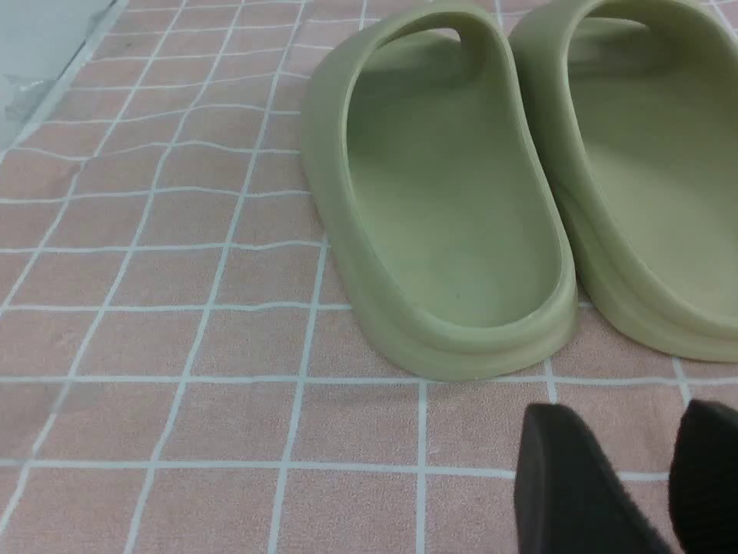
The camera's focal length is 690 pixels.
Operator: How far does the spot at (654,343) lie from the point of view of this shot in inches?
Robot: 10.4 in
Operator: What distance separates the spot at (679,388) from the camera in inches?
Robot: 10.3 in
Operator: What's the 3D distance the spot at (73,271) to the spot at (454,205) in inches?
Robot: 7.3 in
Operator: What distance is the spot at (454,205) from the camera at in inches?
Robot: 12.5 in
Operator: Please report the distance between the lens and the spot at (682,50). Give it in inches.
Robot: 13.4 in
